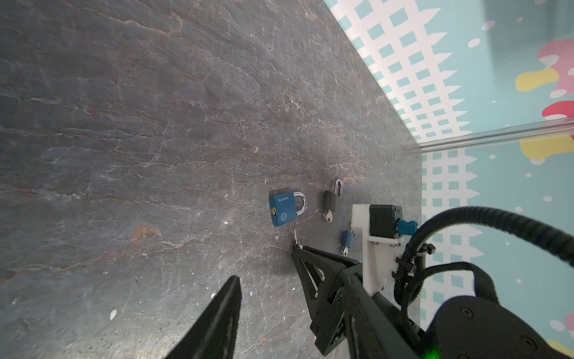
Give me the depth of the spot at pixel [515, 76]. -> Around 50.0 cm
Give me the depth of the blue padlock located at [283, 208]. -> Around 26.4 cm
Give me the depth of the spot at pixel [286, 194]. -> Around 27.3 cm
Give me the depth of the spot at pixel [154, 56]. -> Around 18.9 cm
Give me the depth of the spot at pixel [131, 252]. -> Around 16.6 cm
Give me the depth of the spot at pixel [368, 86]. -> Around 50.1 cm
